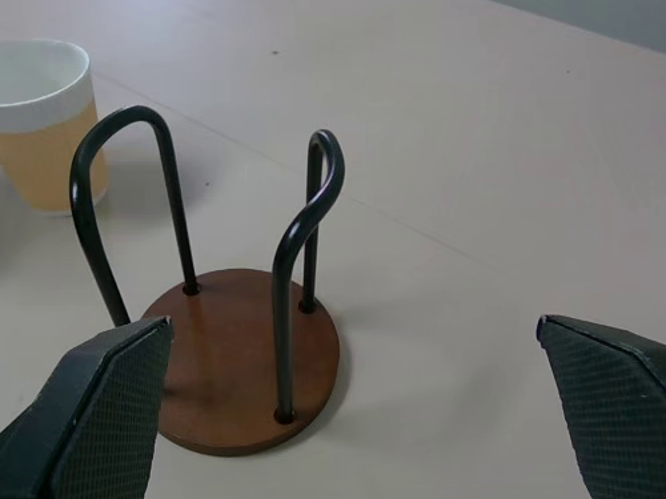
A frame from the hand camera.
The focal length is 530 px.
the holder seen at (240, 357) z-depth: 25.0 cm
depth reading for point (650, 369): 7.5 cm
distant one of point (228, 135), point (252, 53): point (252, 53)
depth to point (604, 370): 8.3 cm
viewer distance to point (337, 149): 17.3 cm
